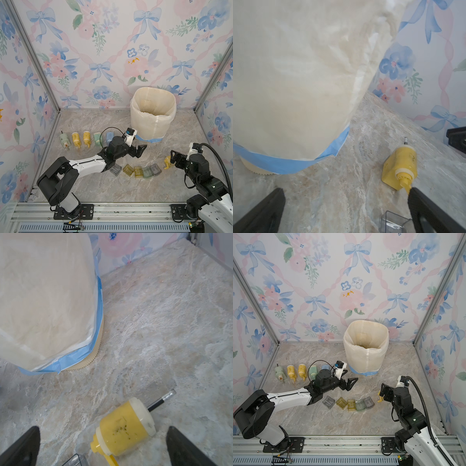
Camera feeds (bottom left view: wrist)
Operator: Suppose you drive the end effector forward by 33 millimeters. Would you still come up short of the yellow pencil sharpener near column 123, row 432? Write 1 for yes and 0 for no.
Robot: 1
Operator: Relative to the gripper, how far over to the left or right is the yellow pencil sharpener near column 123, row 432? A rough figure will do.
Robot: 2 centimeters to the right
